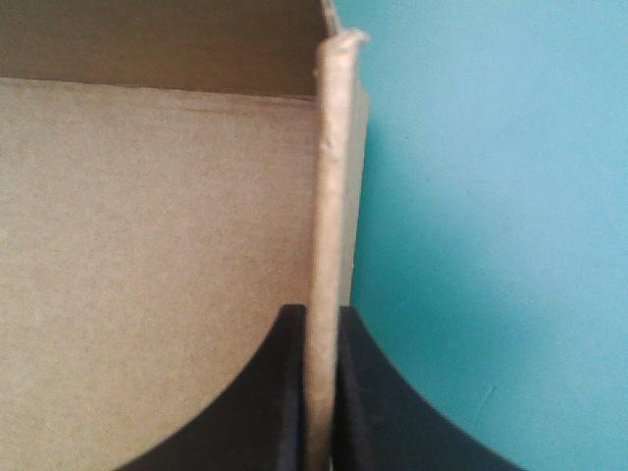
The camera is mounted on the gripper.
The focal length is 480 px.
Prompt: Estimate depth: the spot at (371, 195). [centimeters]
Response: 19.1 centimeters

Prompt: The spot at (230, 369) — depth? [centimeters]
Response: 19.1 centimeters

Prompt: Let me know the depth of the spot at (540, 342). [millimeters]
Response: 175 millimeters

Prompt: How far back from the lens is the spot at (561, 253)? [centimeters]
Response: 17.5 centimeters

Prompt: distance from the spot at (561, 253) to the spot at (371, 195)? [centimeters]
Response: 7.1 centimeters

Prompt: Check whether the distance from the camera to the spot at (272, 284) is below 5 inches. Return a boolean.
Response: false

